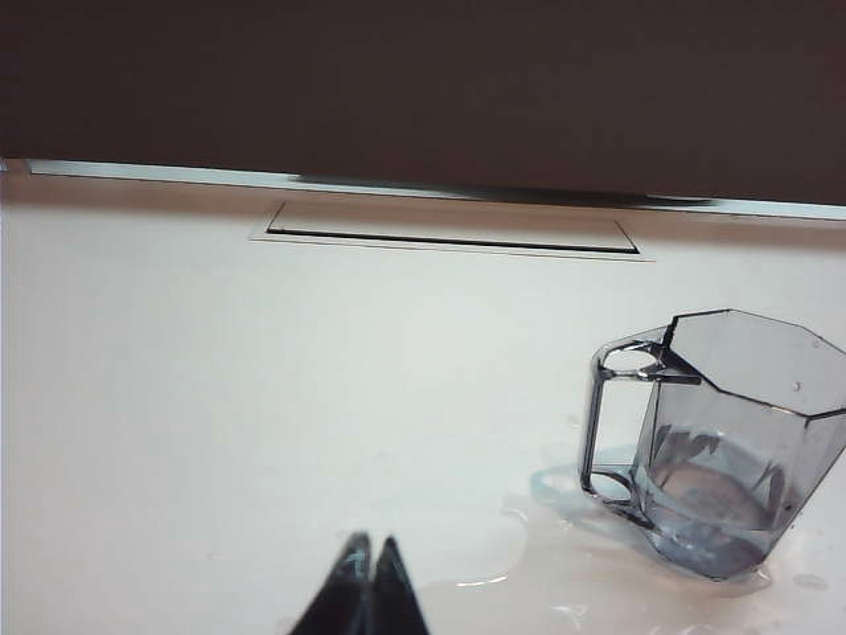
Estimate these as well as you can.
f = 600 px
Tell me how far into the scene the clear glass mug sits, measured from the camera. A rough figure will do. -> In this image, the depth of the clear glass mug is roughly 9 in.
